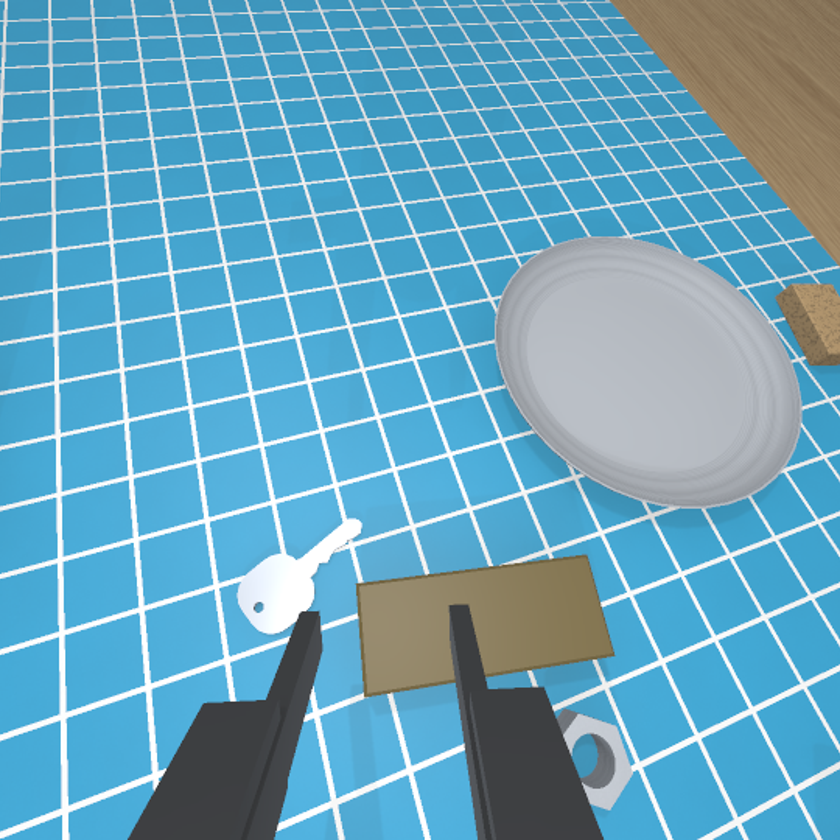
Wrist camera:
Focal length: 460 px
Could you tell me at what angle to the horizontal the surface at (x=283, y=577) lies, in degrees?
~0°
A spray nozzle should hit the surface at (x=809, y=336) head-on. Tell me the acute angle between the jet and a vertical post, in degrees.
~89°
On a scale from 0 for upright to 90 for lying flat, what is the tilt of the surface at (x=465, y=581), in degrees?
~88°
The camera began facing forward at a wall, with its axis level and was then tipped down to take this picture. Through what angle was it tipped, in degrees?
~64°
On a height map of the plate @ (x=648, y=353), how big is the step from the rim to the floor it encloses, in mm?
~12 millimeters
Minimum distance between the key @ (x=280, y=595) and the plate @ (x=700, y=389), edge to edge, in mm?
~91 millimeters
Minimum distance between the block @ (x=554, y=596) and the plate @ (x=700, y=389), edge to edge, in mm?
~35 millimeters
